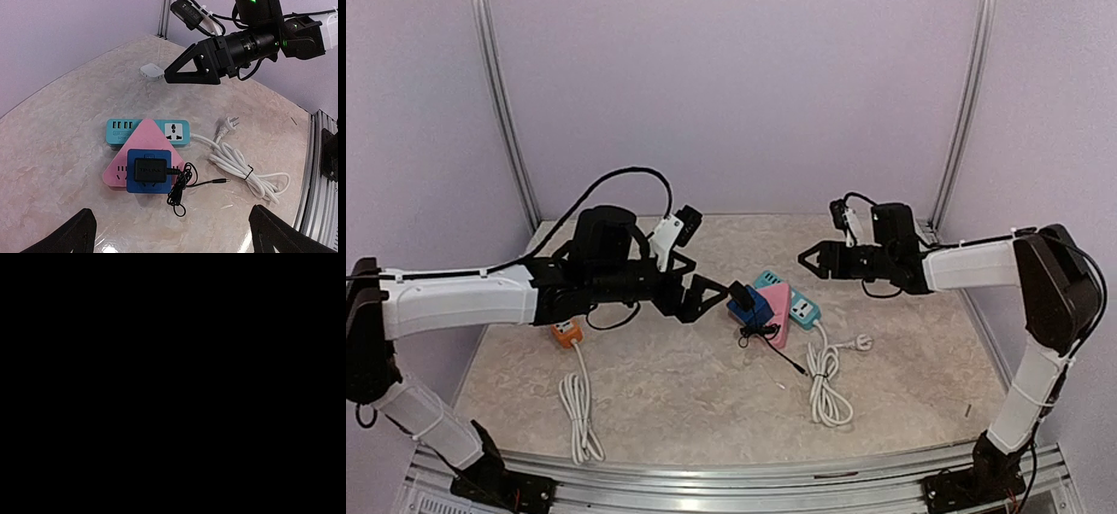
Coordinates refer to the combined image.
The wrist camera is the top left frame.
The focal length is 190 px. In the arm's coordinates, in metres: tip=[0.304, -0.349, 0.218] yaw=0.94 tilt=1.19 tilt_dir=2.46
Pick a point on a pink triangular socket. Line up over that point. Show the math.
Pink triangular socket: at (145, 136)
Going straight down, the gripper lands at: (156, 247)
Error right in the image ≈ -0.024 m
Error up in the image ≈ 0.170 m
Image right, in the arm's axes = (cos(yaw), sin(yaw)) = (cos(0.94), sin(0.94)) = (0.590, 0.808)
Image up, in the arm's axes = (-sin(yaw), cos(yaw)) = (-0.808, 0.590)
Move = error right × image right + error up × image up = -0.024 × (0.590, 0.808) + 0.170 × (-0.808, 0.590) = (-0.152, 0.081) m
Target = tip + move = (0.304, -0.349) + (-0.152, 0.081) = (0.152, -0.268) m
Distance to move = √((-0.152)² + 0.081²) = 0.172 m
Lined up to begin with (within 0.02 m)? 0.172 ≥ 0.02, so no
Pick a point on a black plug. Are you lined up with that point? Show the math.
Black plug: at (150, 169)
Going straight down, the gripper lands at: (156, 247)
Error right in the image ≈ -0.013 m
Error up in the image ≈ 0.069 m
Image right, in the arm's axes = (cos(yaw), sin(yaw)) = (cos(0.94), sin(0.94)) = (0.590, 0.808)
Image up, in the arm's axes = (-sin(yaw), cos(yaw)) = (-0.808, 0.590)
Move = error right × image right + error up × image up = -0.013 × (0.590, 0.808) + 0.069 × (-0.808, 0.590) = (-0.063, 0.030) m
Target = tip + move = (0.304, -0.349) + (-0.063, 0.030) = (0.241, -0.319) m
Distance to move = √((-0.063)² + 0.030²) = 0.070 m
Lined up (within 0.02 m)? 0.070 ≥ 0.02, so no
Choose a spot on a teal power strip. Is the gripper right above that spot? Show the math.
Teal power strip: at (119, 129)
Going straight down, the gripper lands at: (156, 247)
Error right in the image ≈ -0.075 m
Error up in the image ≈ 0.199 m
Image right, in the arm's axes = (cos(yaw), sin(yaw)) = (cos(0.94), sin(0.94)) = (0.590, 0.808)
Image up, in the arm's axes = (-sin(yaw), cos(yaw)) = (-0.808, 0.590)
Move = error right × image right + error up × image up = -0.075 × (0.590, 0.808) + 0.199 × (-0.808, 0.590) = (-0.205, 0.057) m
Target = tip + move = (0.304, -0.349) + (-0.205, 0.057) = (0.099, -0.292) m
Distance to move = √((-0.205)² + 0.057²) = 0.213 m
Lined up (within 0.02 m)? 0.213 ≥ 0.02, so no
